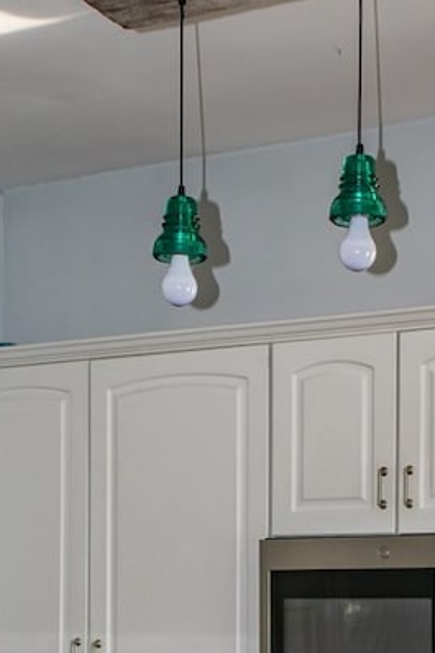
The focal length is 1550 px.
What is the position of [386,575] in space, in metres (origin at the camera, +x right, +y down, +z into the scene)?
(0.40, 0.59, 3.63)

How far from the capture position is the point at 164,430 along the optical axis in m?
4.06

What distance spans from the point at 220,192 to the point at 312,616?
1.33m

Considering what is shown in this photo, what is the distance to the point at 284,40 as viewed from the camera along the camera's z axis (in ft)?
11.6

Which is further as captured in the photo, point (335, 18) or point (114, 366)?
point (114, 366)

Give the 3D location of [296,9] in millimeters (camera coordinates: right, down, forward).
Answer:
(168, -667, 3331)

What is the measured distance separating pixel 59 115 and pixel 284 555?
129 centimetres

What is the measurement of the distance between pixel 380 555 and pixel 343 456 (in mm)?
266

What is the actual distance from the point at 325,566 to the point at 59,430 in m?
0.93

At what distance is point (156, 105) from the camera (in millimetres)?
4018

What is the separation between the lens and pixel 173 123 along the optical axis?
13.7 ft

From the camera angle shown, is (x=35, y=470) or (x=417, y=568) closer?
(x=417, y=568)

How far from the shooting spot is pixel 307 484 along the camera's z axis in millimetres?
3809

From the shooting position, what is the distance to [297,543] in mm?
3760

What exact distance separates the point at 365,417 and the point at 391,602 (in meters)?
0.45

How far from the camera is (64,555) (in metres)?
4.20

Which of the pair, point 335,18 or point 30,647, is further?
point 30,647

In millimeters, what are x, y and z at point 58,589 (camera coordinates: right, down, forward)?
(-433, 716, 4204)

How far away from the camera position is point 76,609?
4.16 metres

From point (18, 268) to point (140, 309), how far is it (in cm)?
49

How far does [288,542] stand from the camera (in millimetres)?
3775
